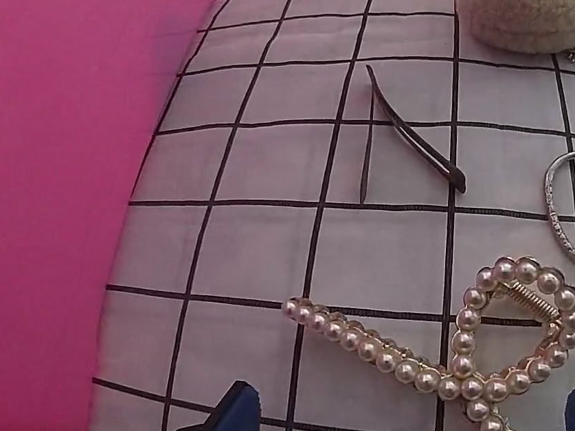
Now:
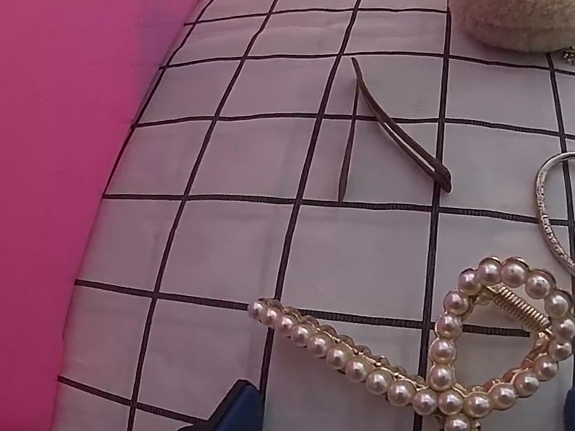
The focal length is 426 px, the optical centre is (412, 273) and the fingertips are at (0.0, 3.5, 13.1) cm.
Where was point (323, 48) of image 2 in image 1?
[337, 54]
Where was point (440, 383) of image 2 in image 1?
[462, 371]
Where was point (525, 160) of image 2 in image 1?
[533, 160]
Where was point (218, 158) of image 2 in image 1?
[241, 164]
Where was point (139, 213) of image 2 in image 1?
[166, 219]
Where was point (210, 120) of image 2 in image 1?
[231, 127]
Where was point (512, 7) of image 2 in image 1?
[517, 11]
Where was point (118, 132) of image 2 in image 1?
[139, 140]
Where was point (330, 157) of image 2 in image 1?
[349, 161]
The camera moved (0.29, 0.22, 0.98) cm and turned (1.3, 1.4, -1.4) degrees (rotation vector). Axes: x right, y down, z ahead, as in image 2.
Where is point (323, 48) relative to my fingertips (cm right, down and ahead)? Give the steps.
Match in image 1: (337, 54)
Lens distortion: too large to triangulate
Depth by eye ≈ 16.8 cm
Right of the camera ≈ -3.9 cm
Down from the camera ≈ -10.1 cm
From the fingertips = (right, down, depth) - fingertips = (-3.9, -10.1, 16.8) - (0.0, 3.5, 13.1) = (-3.9, -13.6, 3.7) cm
Between the fingers? no
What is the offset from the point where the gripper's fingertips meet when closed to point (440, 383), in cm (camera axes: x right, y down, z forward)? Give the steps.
Match in image 1: (462, 371)
Lens distortion: small
With the camera's turn undone = (462, 371) rotated by (-1.3, -1.4, 1.4) degrees = (449, 382)
Disparity in x = 449 - 440 = 9 px, too small to triangulate
Depth by eye ≈ 9.0 cm
Right of the camera = (x - centre x) × depth / focal length = (440 - 412) × 9.0 / 426 = 0.6 cm
Down from the camera = (y - centre y) × depth / focal length = (383 - 273) × 9.0 / 426 = 2.3 cm
From the fingertips = (right, down, depth) - fingertips = (0.6, 2.3, 9.0) - (0.0, 3.5, 13.1) = (0.6, -1.2, -4.1) cm
Between the fingers? no
